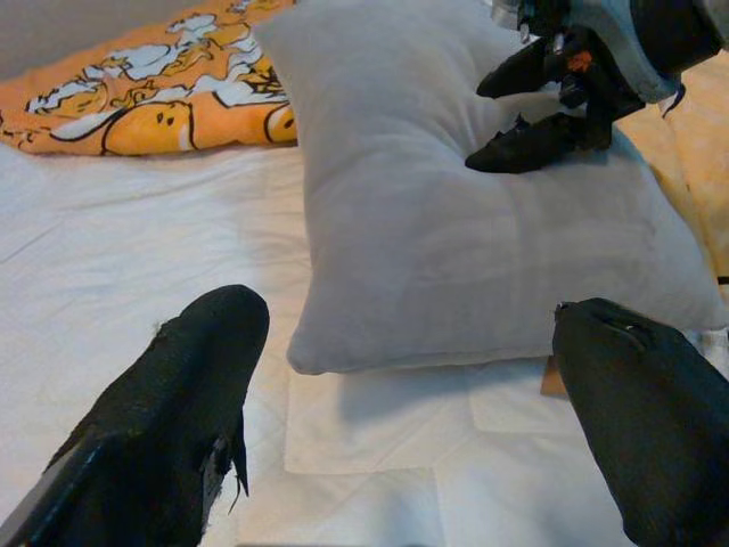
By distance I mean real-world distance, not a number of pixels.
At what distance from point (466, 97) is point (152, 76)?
0.721 m

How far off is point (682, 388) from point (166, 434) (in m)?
0.072

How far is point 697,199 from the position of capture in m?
0.377

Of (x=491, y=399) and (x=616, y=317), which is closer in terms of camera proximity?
(x=616, y=317)

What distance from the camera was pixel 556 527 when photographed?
25.4cm

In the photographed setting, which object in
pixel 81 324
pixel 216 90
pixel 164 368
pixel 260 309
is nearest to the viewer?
pixel 164 368

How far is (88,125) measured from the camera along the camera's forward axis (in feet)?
2.087

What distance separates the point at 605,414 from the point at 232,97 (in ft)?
2.013

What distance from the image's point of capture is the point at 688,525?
61 mm

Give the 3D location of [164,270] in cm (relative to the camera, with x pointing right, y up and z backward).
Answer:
(-20.0, 0.5, -45.3)

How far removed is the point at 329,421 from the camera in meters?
0.305

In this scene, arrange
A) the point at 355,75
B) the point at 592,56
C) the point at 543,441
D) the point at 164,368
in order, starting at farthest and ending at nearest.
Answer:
the point at 355,75, the point at 543,441, the point at 592,56, the point at 164,368

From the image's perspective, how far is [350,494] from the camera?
271mm

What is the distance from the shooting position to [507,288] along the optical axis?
9.92 inches

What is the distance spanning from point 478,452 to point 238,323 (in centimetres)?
23.1

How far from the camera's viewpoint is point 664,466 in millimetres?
65

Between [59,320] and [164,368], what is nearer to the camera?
[164,368]

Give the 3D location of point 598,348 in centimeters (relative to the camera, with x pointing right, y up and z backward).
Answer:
(4.2, -1.3, -8.4)

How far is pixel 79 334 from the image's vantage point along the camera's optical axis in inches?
16.23

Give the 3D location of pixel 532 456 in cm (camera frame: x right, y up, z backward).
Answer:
(9.7, -10.7, -27.4)

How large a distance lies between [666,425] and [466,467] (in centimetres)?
22.6

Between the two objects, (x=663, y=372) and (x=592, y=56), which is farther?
(x=592, y=56)

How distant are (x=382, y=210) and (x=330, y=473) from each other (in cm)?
16.2
